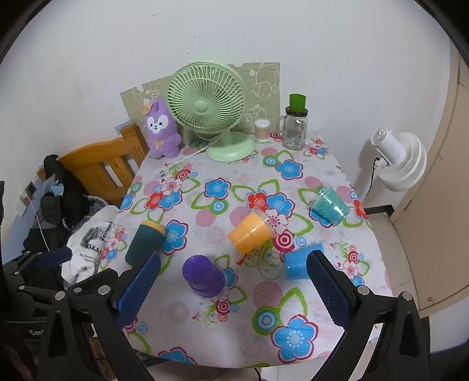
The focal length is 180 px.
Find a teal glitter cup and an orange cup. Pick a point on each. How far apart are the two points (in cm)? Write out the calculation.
Teal glitter cup: at (330, 206), depth ≈ 35.7 cm
Orange cup: at (252, 232), depth ≈ 33.8 cm
Difference across the image ≈ 18.3 cm
Depth difference = 35.7 - 33.8 = 1.9 cm
Straight-line distance = √(difference across the image² + depth difference²) = √(18.3² + 1.9²) = 18.4 cm
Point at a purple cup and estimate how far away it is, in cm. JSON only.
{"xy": [204, 275], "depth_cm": 27.1}
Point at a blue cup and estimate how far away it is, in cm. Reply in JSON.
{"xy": [297, 264], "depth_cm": 28.7}
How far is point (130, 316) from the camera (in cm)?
6.6
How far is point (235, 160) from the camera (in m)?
0.58
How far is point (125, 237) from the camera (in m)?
0.43
